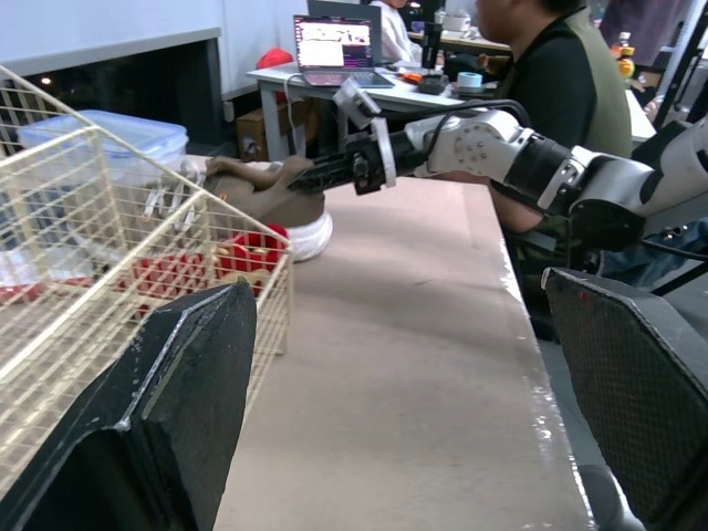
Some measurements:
Tell which is farther away: point <194, 402> or point <388, 268>. -> Point <388, 268>.
Tell which is farther away: point <81, 137> or point <300, 361>. -> Point <300, 361>.
Tell which is farther away: point <523, 71> or point <329, 294>. -> Point <523, 71>.
how far is it point <388, 268> to point <523, 71> -> About 0.554 m.
Check: point <513, 162> nearer than 0.16 m to camera? Return a boolean. -> False
Taking depth into account, what's the distance between point <300, 361> and point <81, 137>? -> About 0.230 m.
Point <329, 294> to point <194, 402>, how far? -> About 0.381 m.
